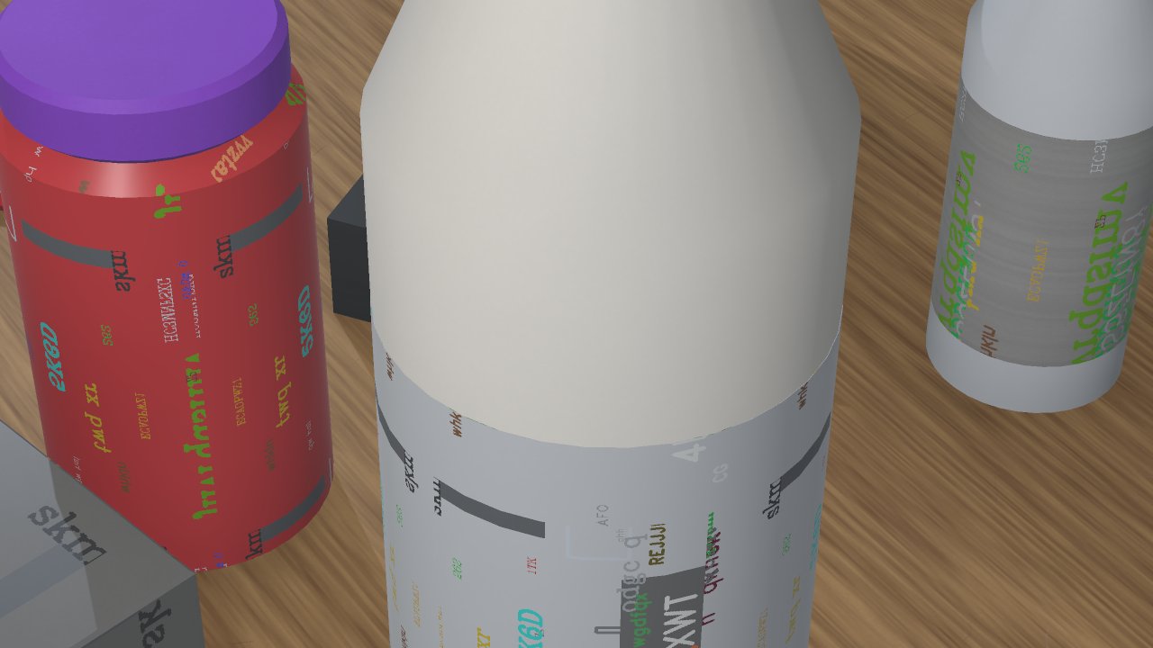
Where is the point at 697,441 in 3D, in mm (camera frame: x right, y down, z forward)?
(18, 18, 358)

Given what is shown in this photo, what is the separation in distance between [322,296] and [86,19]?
154 millimetres

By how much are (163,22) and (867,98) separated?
273mm

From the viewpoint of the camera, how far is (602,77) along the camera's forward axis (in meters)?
0.326

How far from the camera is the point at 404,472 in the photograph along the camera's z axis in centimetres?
38.3

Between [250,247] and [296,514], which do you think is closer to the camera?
[250,247]

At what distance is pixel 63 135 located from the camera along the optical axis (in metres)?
0.467

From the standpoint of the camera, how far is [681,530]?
1.210ft

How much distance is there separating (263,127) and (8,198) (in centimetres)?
5.5

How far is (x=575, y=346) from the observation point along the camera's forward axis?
344 mm

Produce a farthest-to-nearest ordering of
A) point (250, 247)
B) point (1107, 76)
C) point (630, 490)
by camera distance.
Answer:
1. point (1107, 76)
2. point (250, 247)
3. point (630, 490)

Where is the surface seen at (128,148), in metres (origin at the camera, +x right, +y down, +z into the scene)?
(-0.088, -0.034, 0.466)

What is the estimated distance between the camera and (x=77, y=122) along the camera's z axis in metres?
0.463

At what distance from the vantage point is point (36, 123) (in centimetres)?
46.9

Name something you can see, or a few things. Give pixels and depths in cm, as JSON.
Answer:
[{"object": "jar", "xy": [169, 264], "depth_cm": 48.2}]

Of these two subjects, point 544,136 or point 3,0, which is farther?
point 3,0

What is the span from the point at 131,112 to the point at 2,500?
79 mm

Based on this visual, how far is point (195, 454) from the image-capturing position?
515mm
